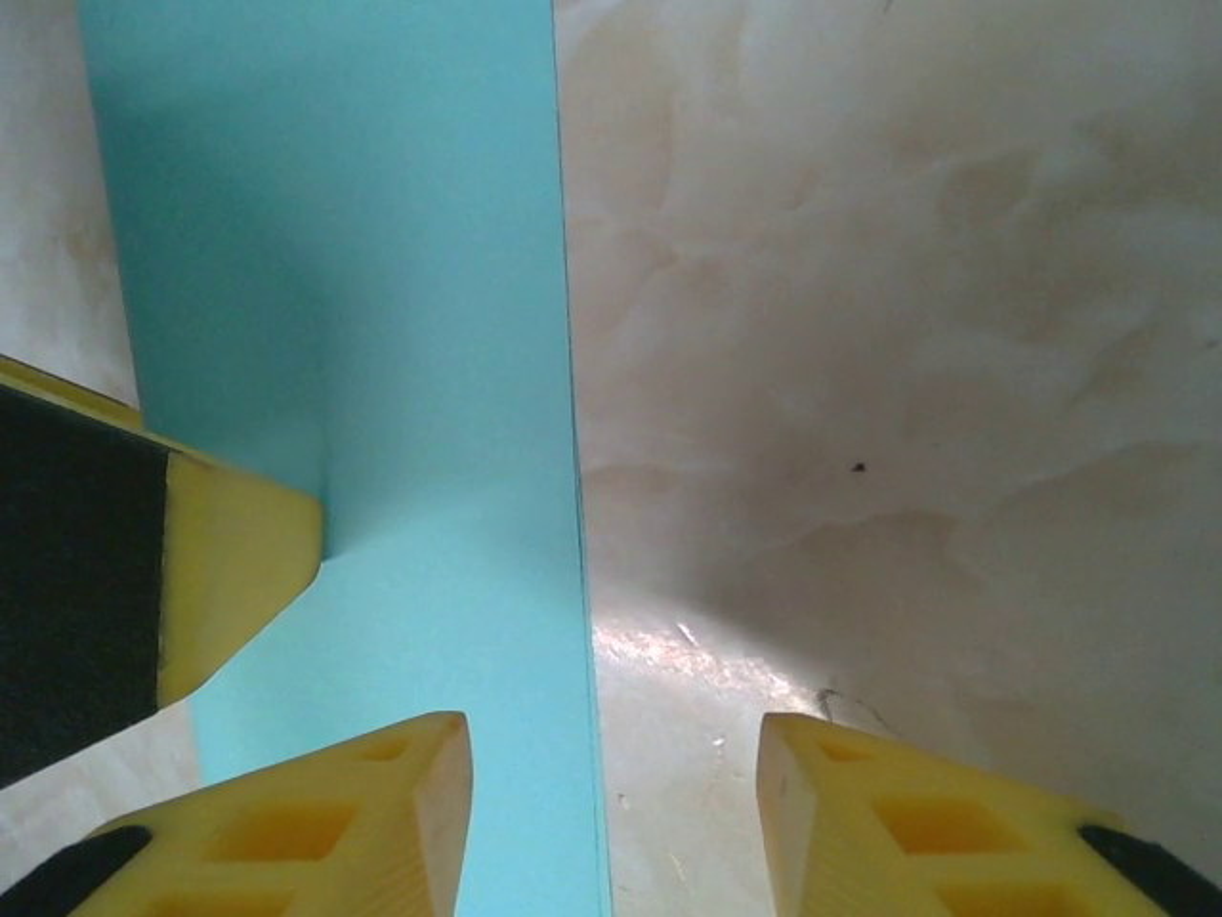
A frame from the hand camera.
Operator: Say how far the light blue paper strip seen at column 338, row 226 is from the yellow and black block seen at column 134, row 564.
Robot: The distance separating the light blue paper strip seen at column 338, row 226 and the yellow and black block seen at column 134, row 564 is roughly 2.7 inches.
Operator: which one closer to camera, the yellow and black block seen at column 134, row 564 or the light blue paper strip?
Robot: The nearer to the camera, of the yellow and black block seen at column 134, row 564 and the light blue paper strip, is the yellow and black block.
